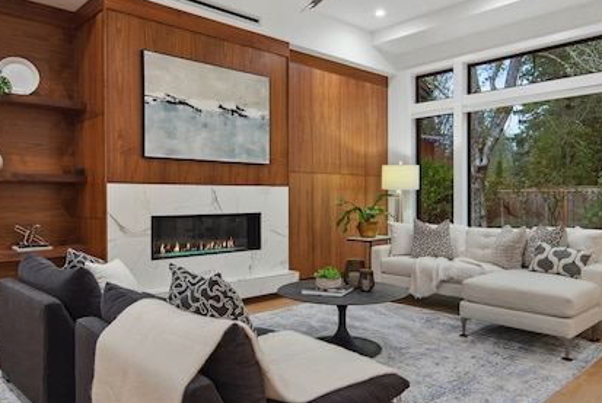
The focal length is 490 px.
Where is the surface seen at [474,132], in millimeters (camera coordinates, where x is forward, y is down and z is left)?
(6589, -920, -2320)

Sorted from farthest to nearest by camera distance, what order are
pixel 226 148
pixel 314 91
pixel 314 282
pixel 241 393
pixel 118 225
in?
pixel 314 91, pixel 226 148, pixel 118 225, pixel 314 282, pixel 241 393

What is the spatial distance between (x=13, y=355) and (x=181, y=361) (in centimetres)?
201

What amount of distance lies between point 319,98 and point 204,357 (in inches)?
212

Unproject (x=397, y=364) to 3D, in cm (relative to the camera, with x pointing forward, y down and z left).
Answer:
(337, 113, -67)

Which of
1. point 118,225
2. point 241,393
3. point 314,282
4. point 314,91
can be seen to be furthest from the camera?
point 314,91

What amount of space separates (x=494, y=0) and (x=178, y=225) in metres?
4.22

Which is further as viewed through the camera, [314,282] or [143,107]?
[143,107]

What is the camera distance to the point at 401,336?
4.01 meters

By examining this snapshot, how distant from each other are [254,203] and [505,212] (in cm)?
320

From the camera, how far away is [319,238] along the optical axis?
6.45 meters

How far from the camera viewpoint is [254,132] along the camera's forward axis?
5.51m

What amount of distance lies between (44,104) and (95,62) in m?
0.59

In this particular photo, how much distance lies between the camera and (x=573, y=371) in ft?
10.6

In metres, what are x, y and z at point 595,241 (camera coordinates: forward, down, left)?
(4.21, 0.35, -2.54)

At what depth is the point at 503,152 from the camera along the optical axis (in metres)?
6.28

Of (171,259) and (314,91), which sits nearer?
(171,259)

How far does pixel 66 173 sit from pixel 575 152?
5512 mm

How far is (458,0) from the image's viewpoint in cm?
581

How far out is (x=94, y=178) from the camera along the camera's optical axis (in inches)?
180

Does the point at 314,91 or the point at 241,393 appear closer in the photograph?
the point at 241,393

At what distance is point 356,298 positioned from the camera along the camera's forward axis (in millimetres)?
3389

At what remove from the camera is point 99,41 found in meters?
4.48
